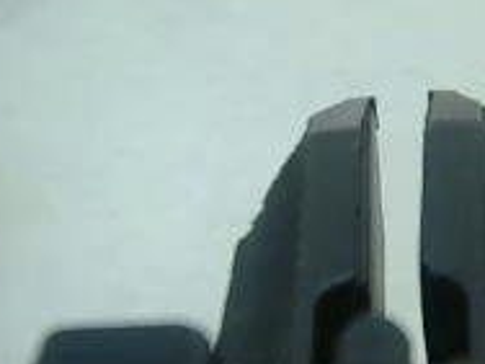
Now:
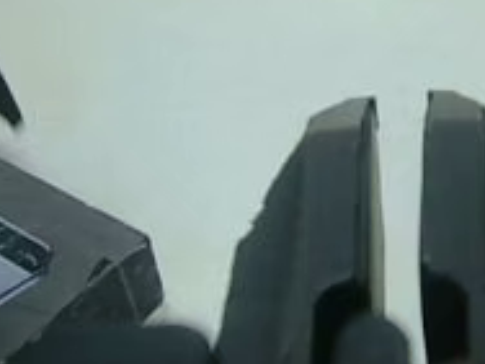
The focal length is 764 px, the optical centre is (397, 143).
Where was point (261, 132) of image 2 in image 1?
[181, 56]
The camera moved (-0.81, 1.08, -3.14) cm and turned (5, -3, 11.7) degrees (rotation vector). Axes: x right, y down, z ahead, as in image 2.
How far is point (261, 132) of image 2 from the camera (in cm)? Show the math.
In image 1: (181, 56)
Lens distortion: small
Without the rotation = (181, 56) rotated by (-5, 3, -11.7) degrees = (218, 164)
Disparity in x = 218 − 261 = -43 px
Pixels from centre = 218 − 397 = -179 px
Depth = (focal length × move right − pixels from centre × move ahead) / disparity = (764 × (-0.81) − (-179) × (-3.14)) / (-43) = (-618.84 − 562.06) / (-43) = -1180.9 / (-43) = 27.5 cm
